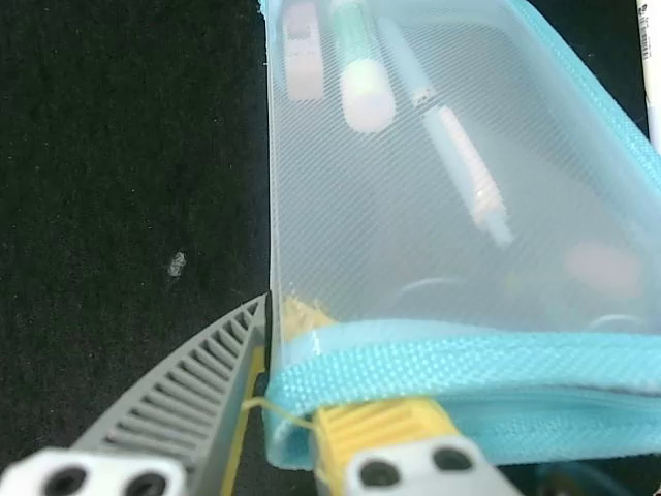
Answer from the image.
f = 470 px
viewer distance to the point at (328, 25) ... 9 in
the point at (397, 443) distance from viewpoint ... 3 in
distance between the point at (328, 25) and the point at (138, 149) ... 5 in
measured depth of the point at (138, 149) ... 10 in
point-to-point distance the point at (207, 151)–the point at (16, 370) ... 6 in
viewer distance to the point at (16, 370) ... 10 in
